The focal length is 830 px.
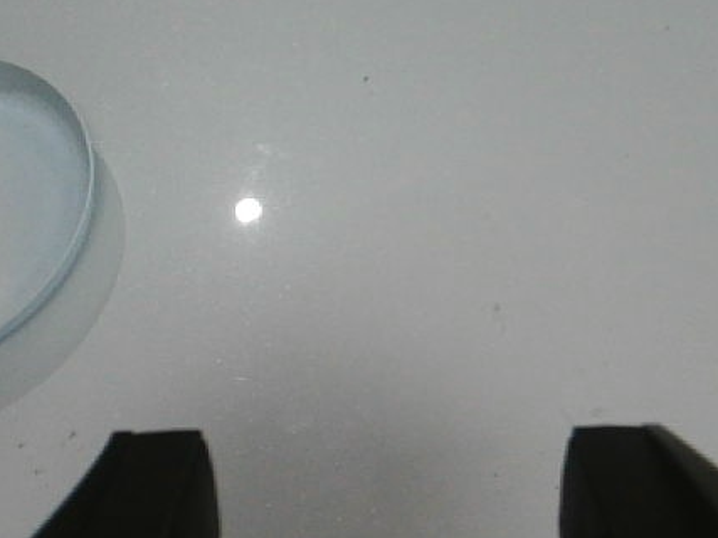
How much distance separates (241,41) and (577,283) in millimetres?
231

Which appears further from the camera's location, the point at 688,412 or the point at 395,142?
the point at 395,142

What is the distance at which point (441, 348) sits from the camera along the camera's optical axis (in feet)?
1.23

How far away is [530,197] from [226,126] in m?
0.17

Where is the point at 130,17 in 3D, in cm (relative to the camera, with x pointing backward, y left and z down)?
(-48.4, 13.2, -14.6)

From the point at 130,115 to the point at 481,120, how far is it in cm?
19.0

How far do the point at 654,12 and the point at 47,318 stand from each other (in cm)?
35.3

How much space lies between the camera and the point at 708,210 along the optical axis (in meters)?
0.39

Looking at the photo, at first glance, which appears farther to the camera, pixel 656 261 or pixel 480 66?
pixel 480 66

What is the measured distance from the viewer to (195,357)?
1.269 feet

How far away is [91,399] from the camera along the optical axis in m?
0.38

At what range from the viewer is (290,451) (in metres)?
0.36

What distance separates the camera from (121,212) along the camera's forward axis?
426 millimetres

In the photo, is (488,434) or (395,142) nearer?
(488,434)

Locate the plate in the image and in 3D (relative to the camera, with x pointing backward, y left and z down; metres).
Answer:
(63, 204), at (-0.431, 0.153, -0.033)

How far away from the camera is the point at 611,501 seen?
0.309ft

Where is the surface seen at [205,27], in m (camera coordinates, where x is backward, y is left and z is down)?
(-0.475, 0.087, -0.138)

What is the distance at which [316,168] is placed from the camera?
1.396ft
